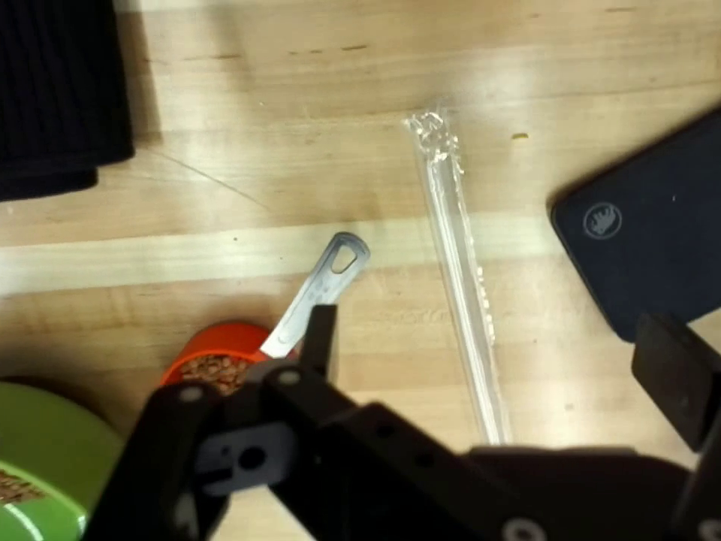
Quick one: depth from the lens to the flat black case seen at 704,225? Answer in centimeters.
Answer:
About 26.2 cm
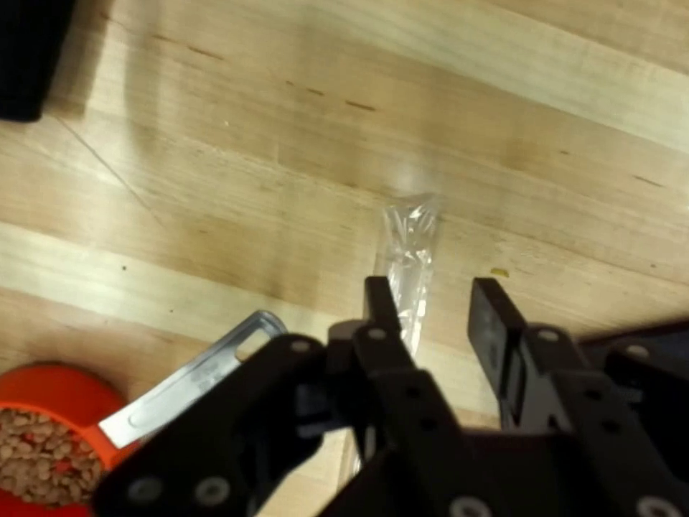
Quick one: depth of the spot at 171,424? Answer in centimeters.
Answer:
About 9.4 cm
